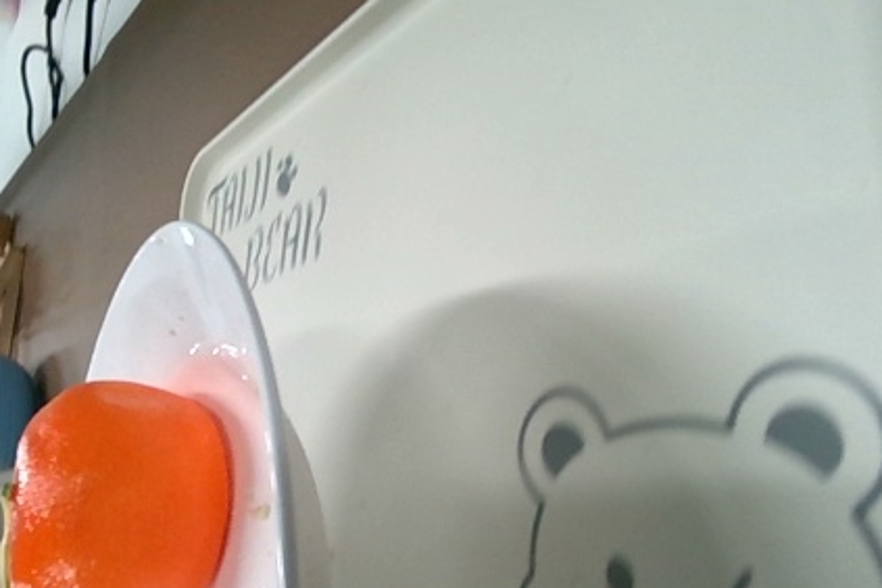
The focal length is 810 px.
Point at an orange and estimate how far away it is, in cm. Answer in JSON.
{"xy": [121, 466], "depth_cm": 20.3}
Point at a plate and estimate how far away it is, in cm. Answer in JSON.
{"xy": [182, 330], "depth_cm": 23.1}
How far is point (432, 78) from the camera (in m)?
0.29
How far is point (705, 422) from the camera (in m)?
0.19
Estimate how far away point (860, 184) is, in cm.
16.4
